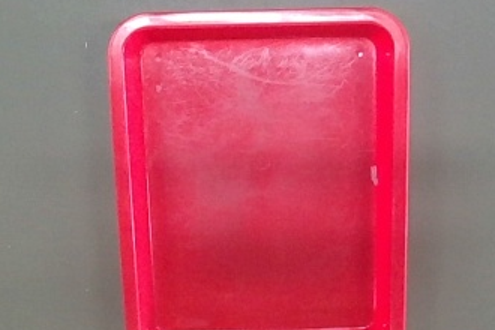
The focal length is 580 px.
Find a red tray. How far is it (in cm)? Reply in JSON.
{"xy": [125, 188], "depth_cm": 53.1}
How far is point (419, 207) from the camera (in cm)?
56.2
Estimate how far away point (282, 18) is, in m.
0.517
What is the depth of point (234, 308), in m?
0.577
